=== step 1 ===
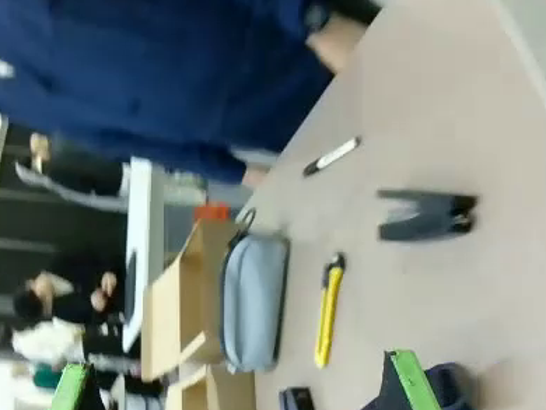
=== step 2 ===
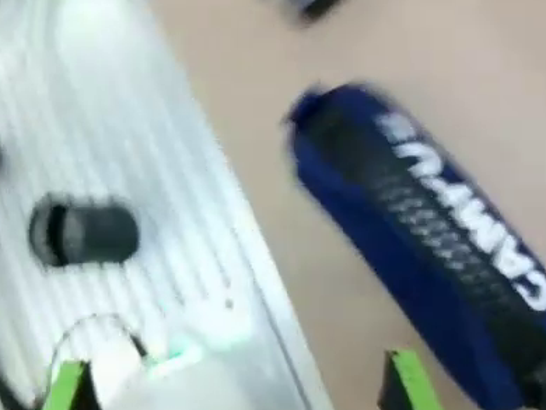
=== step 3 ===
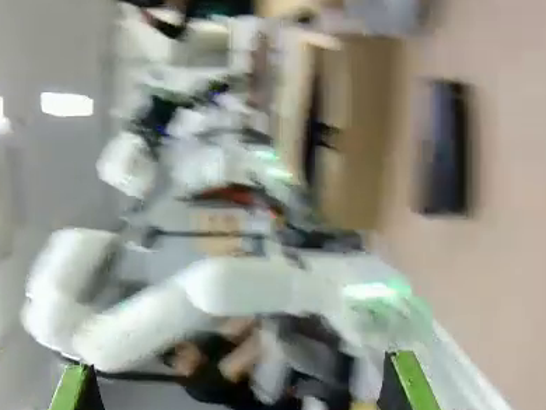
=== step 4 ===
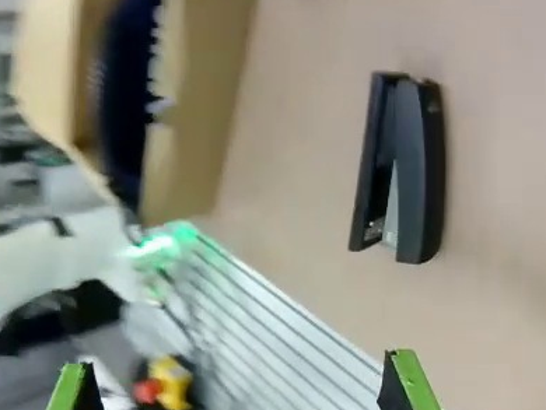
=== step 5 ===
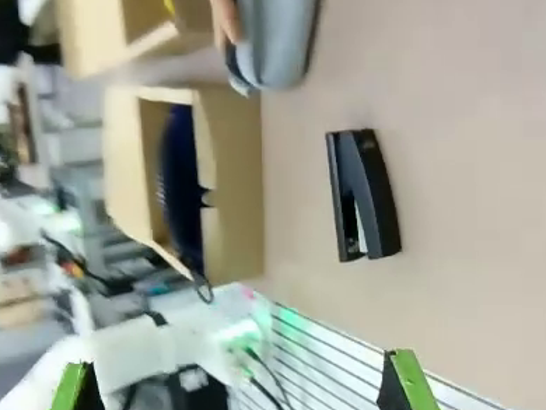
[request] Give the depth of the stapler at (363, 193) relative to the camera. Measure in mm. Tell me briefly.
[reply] Close to 437 mm.
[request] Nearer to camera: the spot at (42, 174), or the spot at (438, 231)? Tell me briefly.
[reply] It looks like the spot at (438, 231) is nearer.
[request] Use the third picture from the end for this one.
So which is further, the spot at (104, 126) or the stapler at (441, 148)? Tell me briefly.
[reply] It would be the spot at (104, 126).
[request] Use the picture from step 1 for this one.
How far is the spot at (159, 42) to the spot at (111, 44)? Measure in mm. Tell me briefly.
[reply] Looks like 76 mm.
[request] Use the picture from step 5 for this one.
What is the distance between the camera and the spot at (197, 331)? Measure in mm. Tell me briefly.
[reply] About 923 mm from the camera.
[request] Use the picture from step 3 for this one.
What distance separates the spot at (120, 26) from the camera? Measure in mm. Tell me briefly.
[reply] It's 5655 mm away.
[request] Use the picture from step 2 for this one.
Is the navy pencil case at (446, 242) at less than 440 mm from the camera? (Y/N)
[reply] Y
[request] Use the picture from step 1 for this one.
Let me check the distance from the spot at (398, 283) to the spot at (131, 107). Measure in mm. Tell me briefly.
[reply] They're about 544 mm apart.
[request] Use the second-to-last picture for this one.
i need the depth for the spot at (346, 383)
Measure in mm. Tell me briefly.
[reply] About 605 mm from the camera.
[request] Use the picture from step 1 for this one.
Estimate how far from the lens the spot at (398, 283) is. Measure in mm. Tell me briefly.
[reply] That's 526 mm.
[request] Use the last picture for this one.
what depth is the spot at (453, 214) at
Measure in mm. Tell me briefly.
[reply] 389 mm, roughly.
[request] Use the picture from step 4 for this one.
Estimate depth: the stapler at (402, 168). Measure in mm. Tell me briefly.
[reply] I'd estimate 303 mm.
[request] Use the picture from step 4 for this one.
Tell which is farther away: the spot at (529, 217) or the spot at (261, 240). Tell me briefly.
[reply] It's the spot at (261, 240).
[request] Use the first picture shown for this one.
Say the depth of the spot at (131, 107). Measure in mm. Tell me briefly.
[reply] 835 mm.
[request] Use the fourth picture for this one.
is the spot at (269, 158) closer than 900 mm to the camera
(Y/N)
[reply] Y
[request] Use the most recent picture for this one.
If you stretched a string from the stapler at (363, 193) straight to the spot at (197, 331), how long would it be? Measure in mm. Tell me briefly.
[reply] 587 mm or so.
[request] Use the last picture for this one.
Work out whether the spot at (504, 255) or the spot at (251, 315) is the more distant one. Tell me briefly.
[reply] It would be the spot at (251, 315).
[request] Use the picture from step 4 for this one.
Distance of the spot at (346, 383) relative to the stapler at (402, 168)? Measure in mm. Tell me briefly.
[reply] My estimate is 388 mm.
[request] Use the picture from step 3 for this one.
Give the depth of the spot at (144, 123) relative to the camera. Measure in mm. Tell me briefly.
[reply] About 1066 mm from the camera.
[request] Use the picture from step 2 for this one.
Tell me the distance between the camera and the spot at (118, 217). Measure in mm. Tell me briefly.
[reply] I'd estimate 549 mm.
